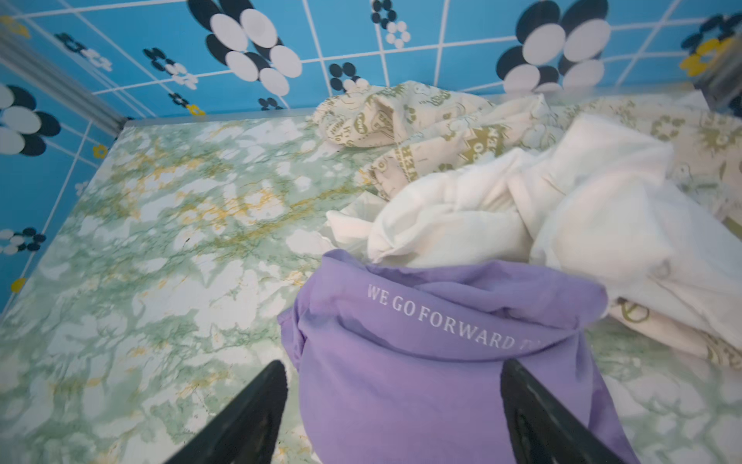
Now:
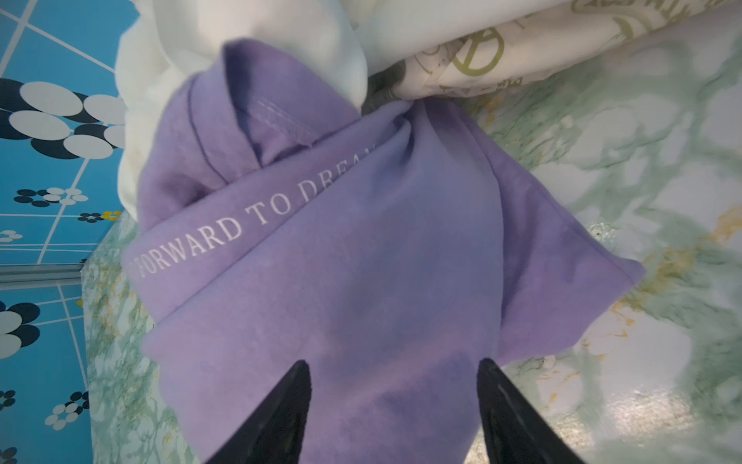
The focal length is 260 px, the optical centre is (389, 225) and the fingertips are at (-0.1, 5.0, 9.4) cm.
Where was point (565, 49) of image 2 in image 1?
[677, 342]
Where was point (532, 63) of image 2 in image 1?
[657, 336]
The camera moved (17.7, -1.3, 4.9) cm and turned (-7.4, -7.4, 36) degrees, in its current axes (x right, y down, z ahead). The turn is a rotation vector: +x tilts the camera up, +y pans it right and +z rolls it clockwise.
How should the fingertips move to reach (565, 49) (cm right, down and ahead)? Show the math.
In image 1: (677, 342)
Lens distortion: small
Without the rotation = (677, 342) rotated by (7.4, 7.4, -36) degrees = (770, 90)
Parallax in x = 770 - 565 = 205 px
Pixels from centre = 770 - 389 = 381 px
Depth = (focal length × move right - pixels from centre × move ahead) / parallax = (260 × 17.7 - 381 × 4.9) / 205 = (4602 - 1866.9) / 205 = 2735.1 / 205 = 13.3 cm
Right of the camera ≈ 9.0 cm
Down from the camera ≈ -8.5 cm
Offset = (right, down, depth) - fingertips = (9.0, -8.5, 13.3) - (-0.1, 5.0, 9.4) = (9.1, -13.5, 3.9) cm
Between the fingers? no
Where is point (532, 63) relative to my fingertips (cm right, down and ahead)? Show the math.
In image 1: (657, 336)
Lens distortion: small
Without the rotation = (657, 336) rotated by (7.4, 7.4, -36) degrees = (742, 100)
Parallax in x = 742 - 532 = 210 px
Pixels from centre = 742 - 389 = 353 px
Depth = (focal length × move right - pixels from centre × move ahead) / parallax = (260 × 17.7 - 353 × 4.9) / 210 = (4602 - 1729.7) / 210 = 2872.3 / 210 = 13.7 cm
Right of the camera ≈ 7.5 cm
Down from the camera ≈ -8.0 cm
Offset = (right, down, depth) - fingertips = (7.5, -8.0, 13.7) - (-0.1, 5.0, 9.4) = (7.6, -13.0, 4.3) cm
Between the fingers? no
